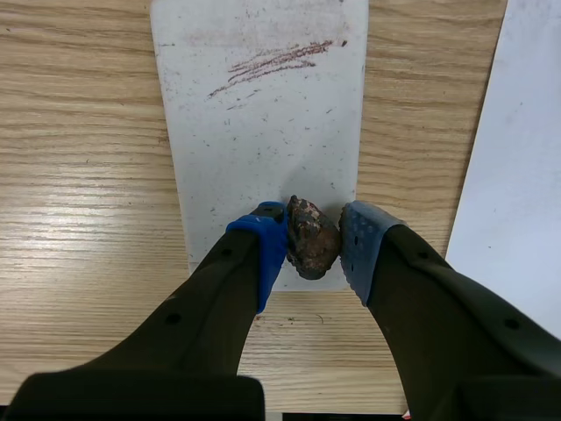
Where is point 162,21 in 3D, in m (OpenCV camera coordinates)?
(-0.033, -0.053, 0.093)

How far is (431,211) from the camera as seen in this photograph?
0.131 meters

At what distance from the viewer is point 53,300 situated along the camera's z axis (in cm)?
15.3

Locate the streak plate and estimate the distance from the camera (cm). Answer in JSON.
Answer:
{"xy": [262, 140], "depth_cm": 10.8}

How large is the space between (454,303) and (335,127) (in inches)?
2.33

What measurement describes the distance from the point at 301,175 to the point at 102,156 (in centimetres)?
7.2

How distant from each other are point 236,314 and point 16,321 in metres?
0.127

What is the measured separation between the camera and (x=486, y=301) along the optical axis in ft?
0.266

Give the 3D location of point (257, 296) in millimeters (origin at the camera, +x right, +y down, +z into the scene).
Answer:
(-9, 28, 122)

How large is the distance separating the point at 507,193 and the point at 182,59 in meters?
0.121

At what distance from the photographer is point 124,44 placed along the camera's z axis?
107 mm

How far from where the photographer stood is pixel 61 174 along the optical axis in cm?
12.6

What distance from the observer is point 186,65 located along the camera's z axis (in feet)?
0.322

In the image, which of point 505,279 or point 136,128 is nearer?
point 136,128

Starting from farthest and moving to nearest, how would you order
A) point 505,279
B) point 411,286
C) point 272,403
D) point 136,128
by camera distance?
point 272,403
point 505,279
point 136,128
point 411,286

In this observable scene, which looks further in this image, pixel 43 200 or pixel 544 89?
pixel 43 200

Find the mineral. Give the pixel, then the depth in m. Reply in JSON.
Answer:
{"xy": [310, 237], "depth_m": 0.133}

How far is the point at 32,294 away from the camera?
0.496 ft

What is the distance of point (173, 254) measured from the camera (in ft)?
0.463
